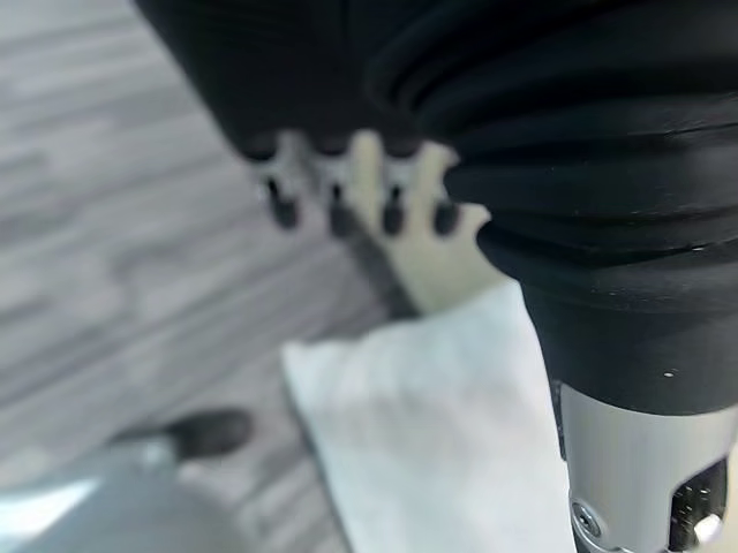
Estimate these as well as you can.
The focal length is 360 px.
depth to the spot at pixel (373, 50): 6.6 cm.
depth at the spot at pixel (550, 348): 9.6 cm.
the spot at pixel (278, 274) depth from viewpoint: 69.1 cm.
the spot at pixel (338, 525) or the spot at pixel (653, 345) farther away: The spot at pixel (338, 525).
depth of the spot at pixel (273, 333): 65.9 cm.
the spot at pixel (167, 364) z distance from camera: 60.2 cm.
